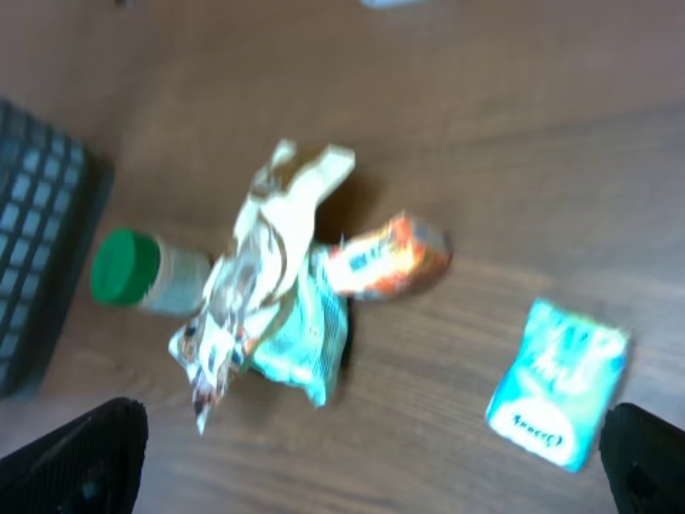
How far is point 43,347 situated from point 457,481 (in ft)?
1.845

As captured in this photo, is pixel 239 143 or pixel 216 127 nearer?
pixel 239 143

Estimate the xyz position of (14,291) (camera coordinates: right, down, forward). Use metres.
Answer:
(-0.383, 0.041, 0.578)

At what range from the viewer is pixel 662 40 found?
266 millimetres

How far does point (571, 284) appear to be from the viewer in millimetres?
262

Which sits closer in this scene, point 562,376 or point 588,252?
point 562,376

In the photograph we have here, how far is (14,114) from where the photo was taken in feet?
1.838

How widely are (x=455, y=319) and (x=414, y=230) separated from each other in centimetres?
6.7

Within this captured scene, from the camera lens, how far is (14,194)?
22.13 inches

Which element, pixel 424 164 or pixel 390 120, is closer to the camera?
pixel 424 164

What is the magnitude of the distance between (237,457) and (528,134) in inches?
13.13

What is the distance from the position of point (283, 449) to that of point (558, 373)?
0.220m

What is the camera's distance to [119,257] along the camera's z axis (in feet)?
1.353

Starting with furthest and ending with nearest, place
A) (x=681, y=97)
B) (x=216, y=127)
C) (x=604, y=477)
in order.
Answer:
(x=216, y=127)
(x=681, y=97)
(x=604, y=477)

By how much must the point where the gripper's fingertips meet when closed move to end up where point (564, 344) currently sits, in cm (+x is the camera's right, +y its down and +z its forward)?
(10.7, 1.1, 13.5)

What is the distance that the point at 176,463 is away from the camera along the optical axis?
42.6cm

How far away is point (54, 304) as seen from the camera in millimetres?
620

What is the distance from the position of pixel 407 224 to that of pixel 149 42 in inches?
24.15

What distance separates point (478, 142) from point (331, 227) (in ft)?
0.449

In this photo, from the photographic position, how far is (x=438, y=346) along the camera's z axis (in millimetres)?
304

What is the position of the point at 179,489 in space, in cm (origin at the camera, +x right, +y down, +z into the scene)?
(-14.1, 20.2, 41.5)

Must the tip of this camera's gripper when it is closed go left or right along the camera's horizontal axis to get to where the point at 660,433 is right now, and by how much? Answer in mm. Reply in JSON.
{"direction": "right", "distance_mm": 46}

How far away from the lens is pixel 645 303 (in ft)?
0.775

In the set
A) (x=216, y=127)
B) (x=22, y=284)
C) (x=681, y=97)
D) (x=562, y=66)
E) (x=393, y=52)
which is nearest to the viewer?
(x=681, y=97)

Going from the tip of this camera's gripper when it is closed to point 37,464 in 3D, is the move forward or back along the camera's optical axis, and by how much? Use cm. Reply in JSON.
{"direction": "back", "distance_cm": 2.6}

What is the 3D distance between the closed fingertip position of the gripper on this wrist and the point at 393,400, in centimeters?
22.9

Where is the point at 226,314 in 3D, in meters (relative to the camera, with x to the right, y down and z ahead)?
(-0.089, 0.045, 0.368)
